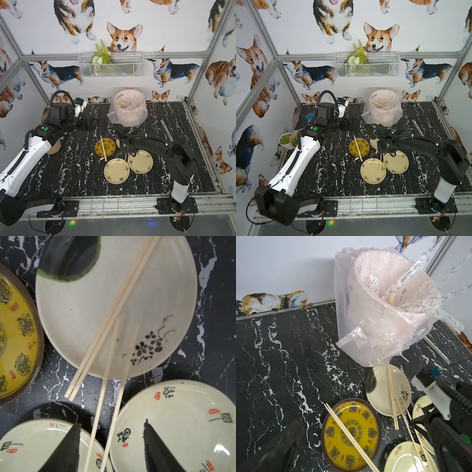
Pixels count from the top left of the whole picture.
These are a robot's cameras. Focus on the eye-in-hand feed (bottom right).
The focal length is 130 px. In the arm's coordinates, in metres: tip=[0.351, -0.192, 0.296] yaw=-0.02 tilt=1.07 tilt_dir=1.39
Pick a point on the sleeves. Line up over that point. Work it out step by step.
Sleeves: pixel (408, 275)
Going straight down, the gripper lands at: (336, 437)
Error right in the picture ≈ 0.114 m
Error up in the picture ≈ 0.310 m
Picture right, in the arm's axes = (cos(yaw), sin(yaw)) = (cos(-0.02), sin(-0.02)) = (1.000, -0.020)
Picture up, in the arm's axes = (-sin(yaw), cos(yaw)) = (0.020, 1.000)
Move = error right × picture right + error up × picture up = 0.114 × (1.000, -0.020) + 0.310 × (0.020, 1.000) = (0.120, 0.308) m
Goal = tip + move = (0.351, -0.192) + (0.120, 0.308) = (0.471, 0.116) m
Length of the move = √(0.120² + 0.308²) = 0.331 m
Lined up before moving (within 0.02 m)? 0.331 ≥ 0.02, so no
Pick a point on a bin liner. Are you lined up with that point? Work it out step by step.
Bin liner: pixel (367, 334)
Going straight down, the gripper lands at: (336, 437)
Error right in the picture ≈ 0.026 m
Error up in the picture ≈ 0.161 m
Picture right, in the arm's axes = (cos(yaw), sin(yaw)) = (cos(-0.02), sin(-0.02)) = (1.000, -0.020)
Picture up, in the arm's axes = (-sin(yaw), cos(yaw)) = (0.020, 1.000)
Move = error right × picture right + error up × picture up = 0.026 × (1.000, -0.020) + 0.161 × (0.020, 1.000) = (0.029, 0.160) m
Goal = tip + move = (0.351, -0.192) + (0.029, 0.160) = (0.380, -0.032) m
Length of the move = √(0.029² + 0.160²) = 0.163 m
Lined up (within 0.02 m)? 0.163 ≥ 0.02, so no
